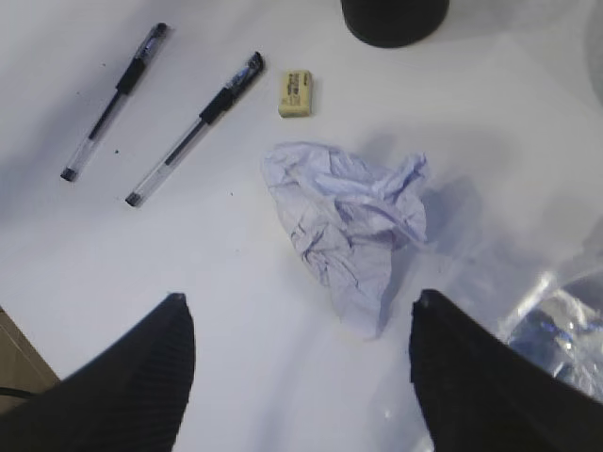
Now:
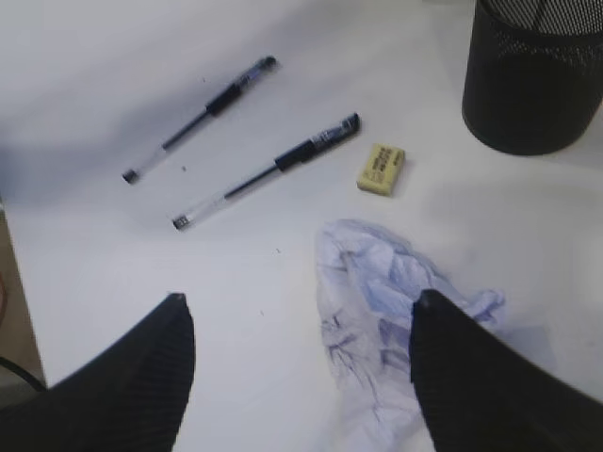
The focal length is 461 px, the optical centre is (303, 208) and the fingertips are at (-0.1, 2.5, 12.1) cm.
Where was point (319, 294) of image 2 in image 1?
[280, 212]
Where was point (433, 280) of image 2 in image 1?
[368, 166]
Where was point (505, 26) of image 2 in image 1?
out of view
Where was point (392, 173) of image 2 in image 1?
[306, 93]
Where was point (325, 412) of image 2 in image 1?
[317, 307]
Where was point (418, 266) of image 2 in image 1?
[352, 160]
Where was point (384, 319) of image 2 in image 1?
[338, 199]
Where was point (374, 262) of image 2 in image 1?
[315, 165]
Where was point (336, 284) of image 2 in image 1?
[292, 197]
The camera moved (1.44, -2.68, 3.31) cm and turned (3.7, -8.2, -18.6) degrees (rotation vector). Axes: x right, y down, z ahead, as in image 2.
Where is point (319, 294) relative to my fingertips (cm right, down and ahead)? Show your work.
Same point in image 1: (280, 212)
Lens distortion: small
With the camera's turn undone = (280, 212) rotated by (-3.7, 8.2, 18.6) degrees = (340, 244)
Disparity in y = 244 − 294 = -50 px
Pixels from centre = 244 − 208 = 36 px
Depth = (focal length × move down − pixels from centre × move ahead) ÷ disparity = (461 × (-2.68) − 36 × 3.31) ÷ (-50) = (-1235.48 − 119.16) ÷ (-50) = -1354.64 ÷ (-50) = 27.1 cm
Right of the camera = (x − centre x) × depth ÷ focal length = (319 − 303) × 27.1 ÷ 461 = 0.9 cm
Down from the camera = (y − centre y) × depth ÷ focal length = (294 − 208) × 27.1 ÷ 461 = 5.1 cm
Offset = (right, down, depth) − fingertips = (0.9, 5.1, 27.1) − (-0.1, 2.5, 12.1) = (1.0, 2.6, 15.0) cm
Would closing now pinch that exact spot? no
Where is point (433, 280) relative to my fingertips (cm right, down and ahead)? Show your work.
Same point in image 1: (368, 166)
Lens distortion: small
With the camera's turn undone = (368, 166) rotated by (-3.7, 8.2, 18.6) degrees = (441, 229)
Disparity in y = 229 − 280 = -51 px
Pixels from centre = 229 − 208 = 21 px
Depth = (focal length × move down − pixels from centre × move ahead) ÷ disparity = (461 × (-2.68) − 21 × 3.31) ÷ (-51) = (-1235.48 − 69.51) ÷ (-51) = -1304.99 ÷ (-51) = 25.6 cm
Right of the camera = (x − centre x) × depth ÷ focal length = (433 − 303) × 25.6 ÷ 461 = 7.2 cm
Down from the camera = (y − centre y) × depth ÷ focal length = (280 − 208) × 25.6 ÷ 461 = 4.0 cm
Offset = (right, down, depth) − fingertips = (7.2, 4.0, 25.6) − (-0.1, 2.5, 12.1) = (7.3, 1.5, 13.5) cm
Would closing now pinch that exact spot? no
